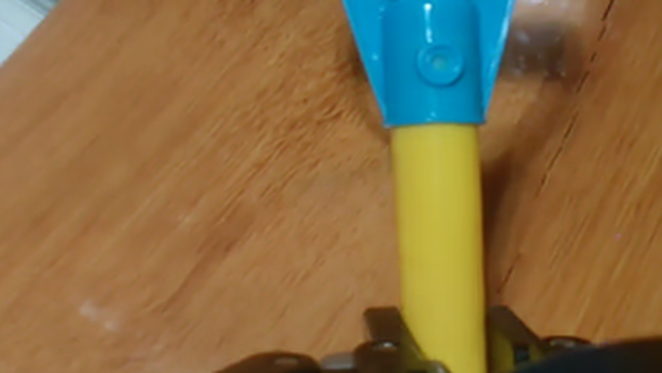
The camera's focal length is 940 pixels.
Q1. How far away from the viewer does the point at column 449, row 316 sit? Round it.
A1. 0.17 m

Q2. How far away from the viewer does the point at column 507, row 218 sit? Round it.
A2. 0.32 m

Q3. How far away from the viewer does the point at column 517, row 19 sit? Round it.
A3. 0.35 m

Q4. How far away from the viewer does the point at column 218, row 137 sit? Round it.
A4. 0.33 m

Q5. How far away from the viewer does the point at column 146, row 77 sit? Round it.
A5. 0.34 m

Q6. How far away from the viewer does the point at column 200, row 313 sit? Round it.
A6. 0.31 m

